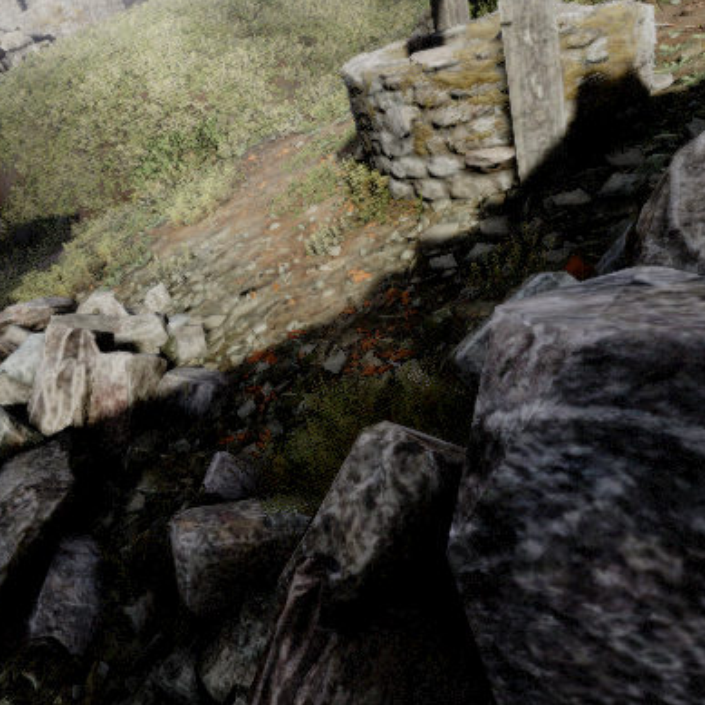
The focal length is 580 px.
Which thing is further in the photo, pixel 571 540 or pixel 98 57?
pixel 98 57

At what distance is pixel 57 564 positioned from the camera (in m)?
2.48

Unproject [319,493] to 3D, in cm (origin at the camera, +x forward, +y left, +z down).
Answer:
(234, 14, 54)

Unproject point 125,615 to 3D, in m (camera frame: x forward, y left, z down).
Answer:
(2.27, 0.89, 1.01)

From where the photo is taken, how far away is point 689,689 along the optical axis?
86 cm

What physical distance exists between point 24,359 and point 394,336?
2369mm

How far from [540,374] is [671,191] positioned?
4.62 ft

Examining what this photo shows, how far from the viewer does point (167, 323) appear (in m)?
4.10

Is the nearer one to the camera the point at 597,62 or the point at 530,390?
the point at 530,390

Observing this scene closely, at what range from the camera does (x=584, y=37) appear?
3.27 meters

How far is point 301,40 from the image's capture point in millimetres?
10259

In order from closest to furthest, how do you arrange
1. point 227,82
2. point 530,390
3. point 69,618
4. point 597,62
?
point 530,390 < point 69,618 < point 597,62 < point 227,82

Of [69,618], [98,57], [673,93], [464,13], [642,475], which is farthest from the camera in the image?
[98,57]

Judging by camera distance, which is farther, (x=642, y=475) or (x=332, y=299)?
(x=332, y=299)

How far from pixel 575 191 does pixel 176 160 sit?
6712mm

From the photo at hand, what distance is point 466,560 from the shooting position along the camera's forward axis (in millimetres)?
1023

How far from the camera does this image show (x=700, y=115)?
3463mm

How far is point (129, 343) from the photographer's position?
12.7 ft

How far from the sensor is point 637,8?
11.1 feet

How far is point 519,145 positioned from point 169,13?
10044 mm

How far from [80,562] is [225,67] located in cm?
876

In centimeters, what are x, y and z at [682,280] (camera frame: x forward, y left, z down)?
(115, -58, -14)

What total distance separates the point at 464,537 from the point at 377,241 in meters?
3.01
